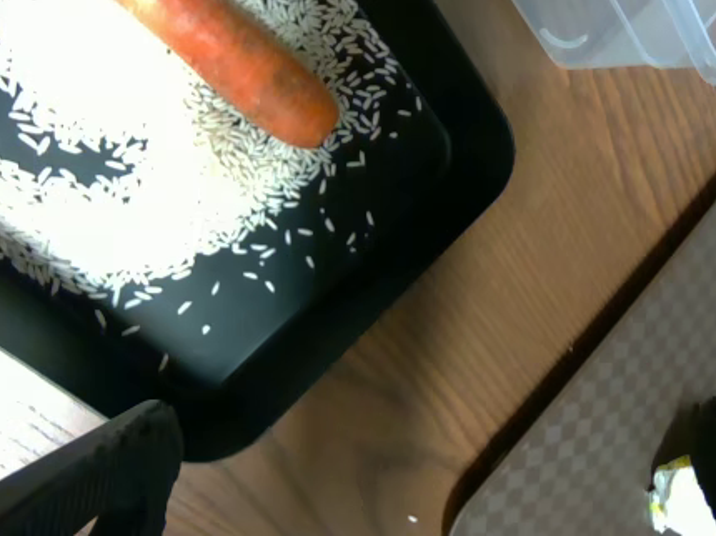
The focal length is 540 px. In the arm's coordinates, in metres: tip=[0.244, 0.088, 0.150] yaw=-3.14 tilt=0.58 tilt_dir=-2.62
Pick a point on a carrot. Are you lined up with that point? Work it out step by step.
Carrot: pixel (235, 54)
Spot straight below the gripper: (252, 256)
Offset right in the picture ≈ -0.008 m
Offset up in the picture ≈ 0.079 m
Picture right, in the arm's axes = (cos(yaw), sin(yaw)) = (cos(-3.14), sin(-3.14)) = (-1.000, -0.002)
Picture up, in the arm's axes = (-sin(yaw), cos(yaw)) = (0.002, -1.000)
Move = offset right · picture right + offset up · picture up = -0.008 · (-1.000, -0.002) + 0.079 · (0.002, -1.000) = (0.008, -0.079) m
Target = tip + move = (0.244, 0.088) + (0.008, -0.079) = (0.252, 0.009) m
Length of the move = √(0.008² + (-0.079)²) = 0.079 m
Lined up (within 0.02 m)? 0.079 ≥ 0.02, so no
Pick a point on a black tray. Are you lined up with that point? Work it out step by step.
Black tray: pixel (235, 378)
Spot straight below the gripper: (252, 256)
Offset right in the picture ≈ -0.010 m
Offset up in the picture ≈ -0.053 m
Picture right, in the arm's axes = (cos(yaw), sin(yaw)) = (cos(-3.14), sin(-3.14)) = (-1.000, -0.002)
Picture up, in the arm's axes = (-sin(yaw), cos(yaw)) = (0.002, -1.000)
Move = offset right · picture right + offset up · picture up = -0.010 · (-1.000, -0.002) + (-0.053) · (0.002, -1.000) = (0.010, 0.053) m
Target = tip + move = (0.244, 0.088) + (0.010, 0.053) = (0.254, 0.141) m
Length of the move = √(0.010² + 0.053²) = 0.054 m
Lined up (within 0.02 m)? 0.054 ≥ 0.02, so no
